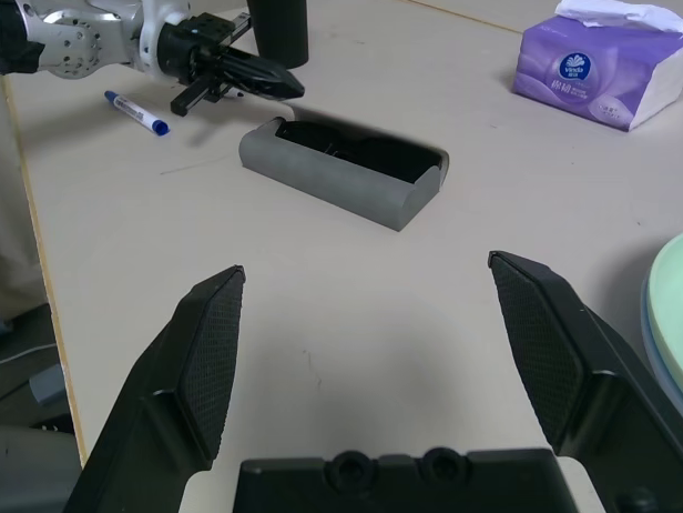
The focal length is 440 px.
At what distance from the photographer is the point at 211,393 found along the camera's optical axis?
0.309 ft

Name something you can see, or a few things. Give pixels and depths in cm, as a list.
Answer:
- purple tissue packet (590,71): 37.4 cm
- whole blue-capped marker (136,113): 43.8 cm

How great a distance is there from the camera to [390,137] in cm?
34.1

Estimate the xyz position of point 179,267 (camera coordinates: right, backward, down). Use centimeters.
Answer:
(-10.7, -28.4, 0.7)

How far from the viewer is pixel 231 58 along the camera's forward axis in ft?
1.153

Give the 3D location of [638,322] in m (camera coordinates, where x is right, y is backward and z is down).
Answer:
(0.159, -0.234, 0.035)

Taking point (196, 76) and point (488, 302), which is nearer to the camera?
point (488, 302)

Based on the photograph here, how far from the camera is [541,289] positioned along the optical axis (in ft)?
0.333

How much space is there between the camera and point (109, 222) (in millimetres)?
326

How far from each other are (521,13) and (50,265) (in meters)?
0.688

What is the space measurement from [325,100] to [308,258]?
0.785 feet

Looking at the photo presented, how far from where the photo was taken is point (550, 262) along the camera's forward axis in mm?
270

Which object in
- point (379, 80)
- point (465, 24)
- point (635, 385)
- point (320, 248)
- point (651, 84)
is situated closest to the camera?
point (635, 385)

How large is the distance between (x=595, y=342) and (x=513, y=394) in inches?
5.37

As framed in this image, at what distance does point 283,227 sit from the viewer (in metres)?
0.308

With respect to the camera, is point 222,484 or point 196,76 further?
point 196,76

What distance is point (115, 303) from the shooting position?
0.866 ft

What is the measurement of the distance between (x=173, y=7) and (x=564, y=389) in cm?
39.8
